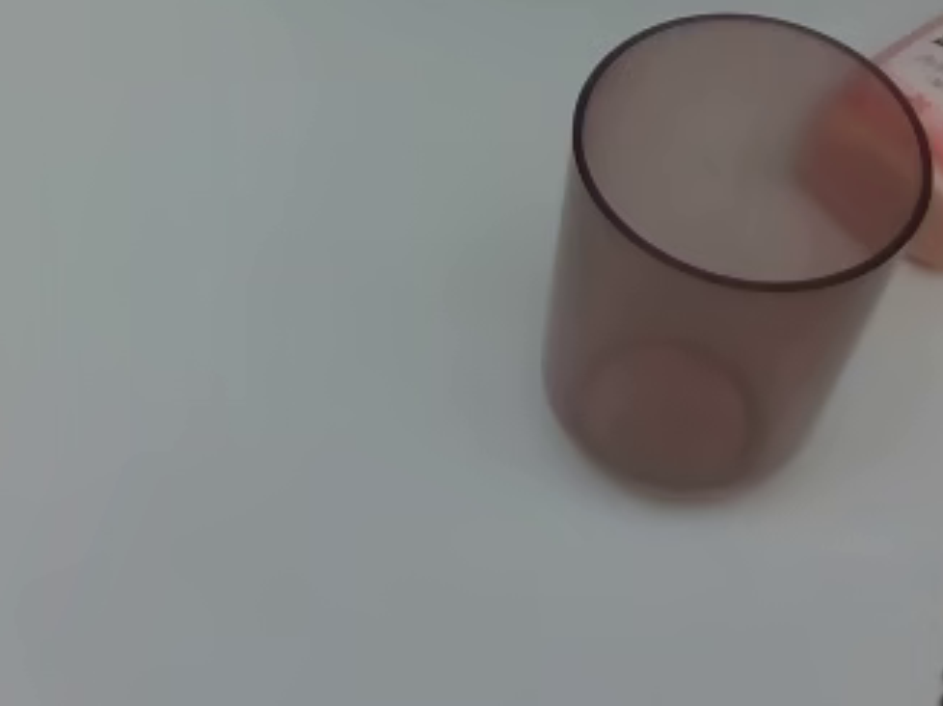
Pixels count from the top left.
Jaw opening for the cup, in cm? About 6.4 cm
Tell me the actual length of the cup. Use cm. About 10.7 cm
